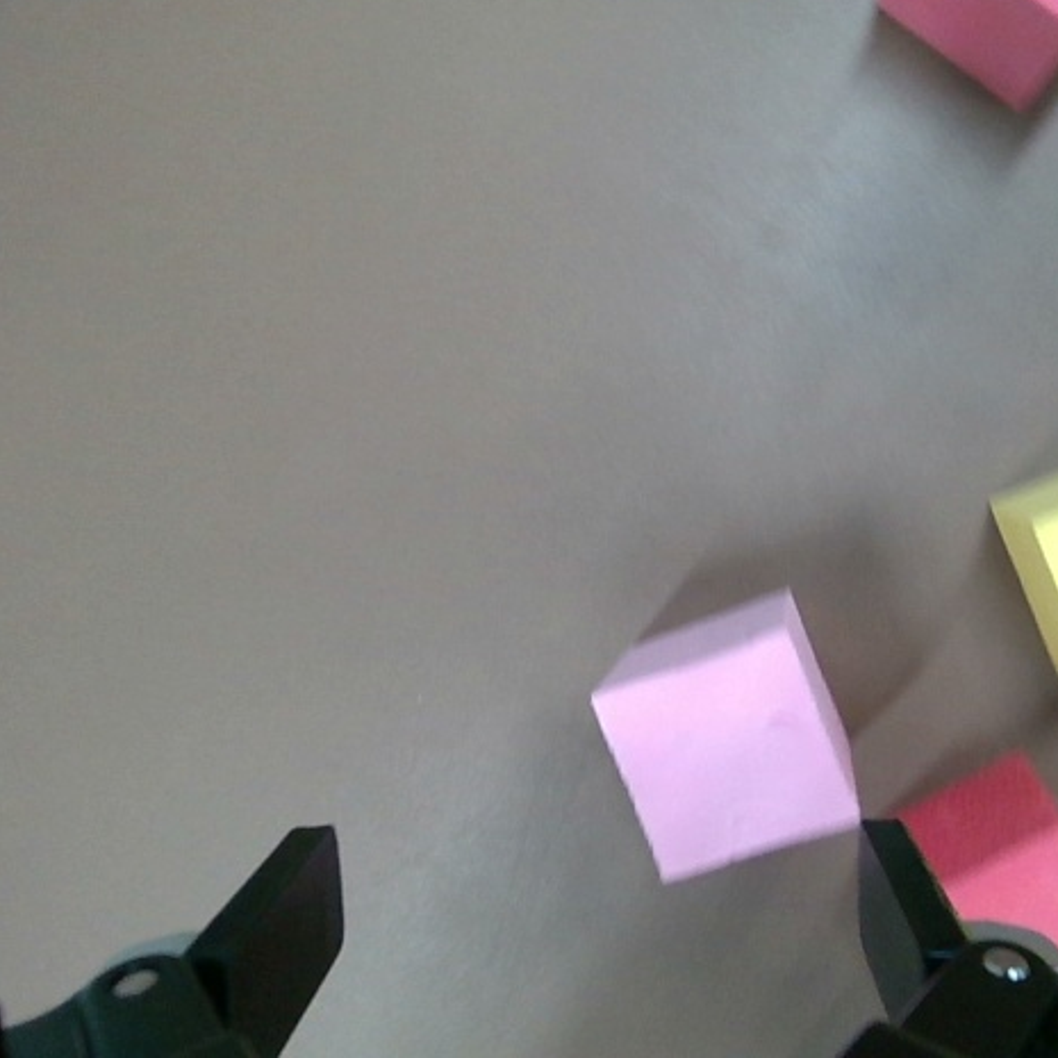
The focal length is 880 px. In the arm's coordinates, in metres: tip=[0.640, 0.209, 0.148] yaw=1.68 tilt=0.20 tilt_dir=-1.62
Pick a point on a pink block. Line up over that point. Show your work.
Pink block: at (715, 715)
Spot straight below the gripper: (683, 690)
Error right in the picture ~ 0.010 m
Error up in the picture ~ -0.007 m
Picture right, in the arm's axes = (cos(yaw), sin(yaw)) = (cos(1.68), sin(1.68)) = (-0.109, 0.994)
Picture up, in the arm's axes = (-sin(yaw), cos(yaw)) = (-0.994, -0.109)
Move = error right * picture right + error up * picture up = 0.010 * (-0.109, 0.994) + (-0.007) * (-0.994, -0.109) = (0.006, 0.011) m
Target = tip + move = (0.640, 0.209) + (0.006, 0.011) = (0.646, 0.220) m
Distance to move = sqrt(0.006**2 + 0.011**2) = 0.013 m
Lined up before the move (within 0.02 m)? 0.013 < 0.02, so yes
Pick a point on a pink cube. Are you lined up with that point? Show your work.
Pink cube: at (1004, 23)
Spot straight below the gripper: (683, 690)
Error right in the picture ~ 0.090 m
Error up in the picture ~ 0.185 m
Picture right, in the arm's axes = (cos(yaw), sin(yaw)) = (cos(1.68), sin(1.68)) = (-0.109, 0.994)
Picture up, in the arm's axes = (-sin(yaw), cos(yaw)) = (-0.994, -0.109)
Move = error right * picture right + error up * picture up = 0.090 * (-0.109, 0.994) + 0.185 * (-0.994, -0.109) = (-0.194, 0.069) m
Target = tip + move = (0.640, 0.209) + (-0.194, 0.069) = (0.446, 0.278) m
Distance to move = sqrt((-0.194)**2 + 0.069**2) = 0.206 m
Lined up (within 0.02 m)? 0.206 >= 0.02, so no
